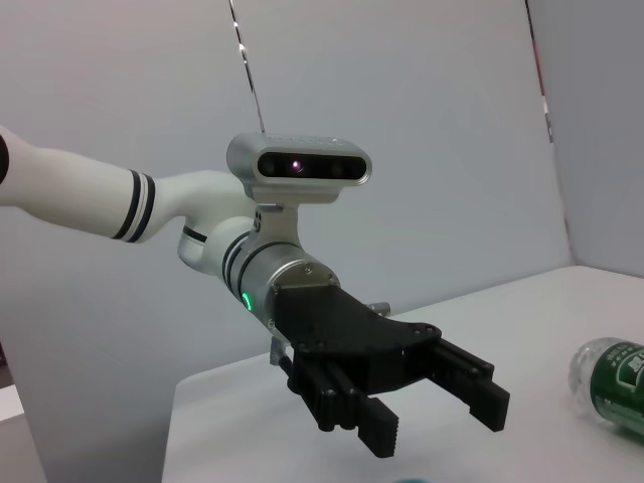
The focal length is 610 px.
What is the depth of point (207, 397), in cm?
69.6
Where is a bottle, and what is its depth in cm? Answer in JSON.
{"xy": [614, 387], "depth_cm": 41.5}
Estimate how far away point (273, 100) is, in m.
0.811
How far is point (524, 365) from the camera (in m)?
0.588
